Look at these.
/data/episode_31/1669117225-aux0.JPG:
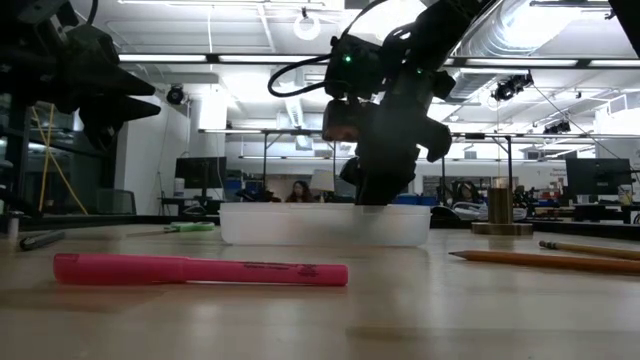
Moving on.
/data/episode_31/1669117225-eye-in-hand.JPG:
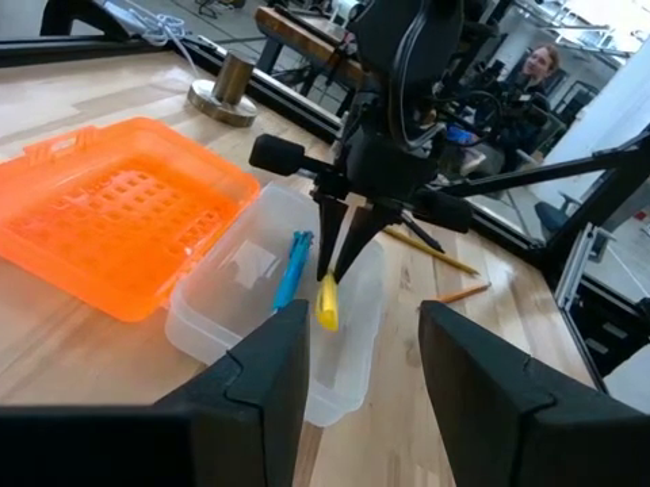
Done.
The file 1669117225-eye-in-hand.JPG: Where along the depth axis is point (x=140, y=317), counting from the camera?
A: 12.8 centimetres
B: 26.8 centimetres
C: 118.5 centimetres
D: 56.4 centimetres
B: 26.8 centimetres
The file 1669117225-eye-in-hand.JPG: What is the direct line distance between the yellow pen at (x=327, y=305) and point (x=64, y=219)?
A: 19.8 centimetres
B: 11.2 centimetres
A: 19.8 centimetres
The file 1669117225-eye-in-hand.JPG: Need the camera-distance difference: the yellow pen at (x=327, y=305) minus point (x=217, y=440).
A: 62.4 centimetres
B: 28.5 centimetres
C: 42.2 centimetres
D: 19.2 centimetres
B: 28.5 centimetres
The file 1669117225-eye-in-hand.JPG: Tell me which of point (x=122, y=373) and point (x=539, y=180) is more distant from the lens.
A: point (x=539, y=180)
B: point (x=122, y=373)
A: point (x=539, y=180)
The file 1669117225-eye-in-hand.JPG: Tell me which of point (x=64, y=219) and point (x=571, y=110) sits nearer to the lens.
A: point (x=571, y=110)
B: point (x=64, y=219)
B: point (x=64, y=219)
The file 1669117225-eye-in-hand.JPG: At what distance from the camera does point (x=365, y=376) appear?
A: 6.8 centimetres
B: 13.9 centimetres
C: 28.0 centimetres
C: 28.0 centimetres
